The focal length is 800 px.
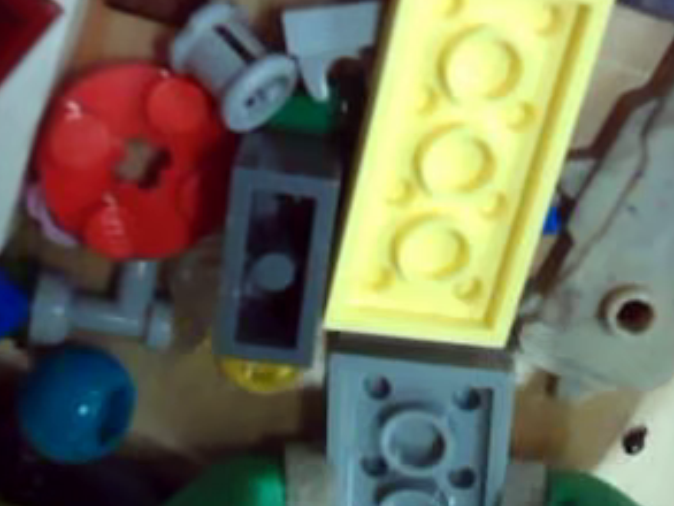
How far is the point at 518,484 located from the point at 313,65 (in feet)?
0.217

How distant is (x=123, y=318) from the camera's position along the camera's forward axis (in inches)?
4.42

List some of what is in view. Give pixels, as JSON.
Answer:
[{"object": "small grey square plate", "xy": [417, 470]}, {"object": "yellow plate", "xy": [461, 146]}]

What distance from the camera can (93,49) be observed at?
105 millimetres

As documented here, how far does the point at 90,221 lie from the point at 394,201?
0.040m

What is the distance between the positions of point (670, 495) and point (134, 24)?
112 millimetres

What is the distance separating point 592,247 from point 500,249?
1.8 cm

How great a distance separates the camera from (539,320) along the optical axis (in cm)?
11.7

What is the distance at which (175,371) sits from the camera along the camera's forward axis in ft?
0.395

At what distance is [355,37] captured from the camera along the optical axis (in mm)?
99

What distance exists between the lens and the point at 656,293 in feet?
0.375

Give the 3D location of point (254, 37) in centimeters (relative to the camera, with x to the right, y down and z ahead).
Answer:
(-1.0, -2.7, 10.2)

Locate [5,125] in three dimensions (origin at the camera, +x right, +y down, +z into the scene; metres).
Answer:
(-0.042, -0.016, 0.104)

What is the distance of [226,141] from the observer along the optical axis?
0.341 feet

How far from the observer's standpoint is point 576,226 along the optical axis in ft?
0.368
